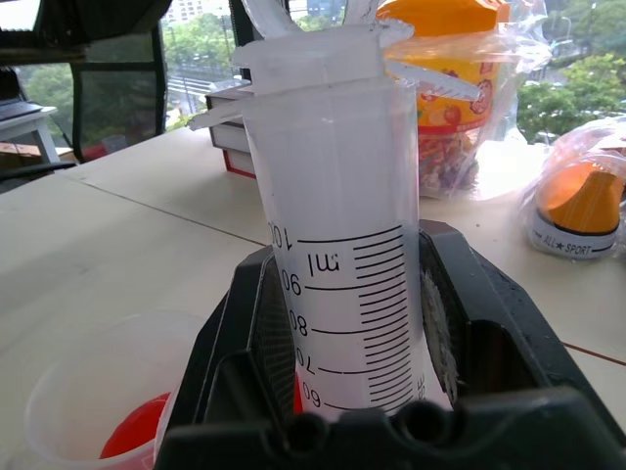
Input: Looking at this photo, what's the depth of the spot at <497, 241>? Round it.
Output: Approx. 36cm.
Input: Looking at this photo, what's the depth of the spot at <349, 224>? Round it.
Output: Approx. 8cm.
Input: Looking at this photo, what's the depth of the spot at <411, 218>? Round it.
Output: Approx. 8cm.
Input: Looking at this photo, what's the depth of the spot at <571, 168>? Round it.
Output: Approx. 31cm.
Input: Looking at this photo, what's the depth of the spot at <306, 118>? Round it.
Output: Approx. 7cm.
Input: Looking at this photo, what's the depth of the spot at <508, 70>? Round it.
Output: Approx. 36cm.
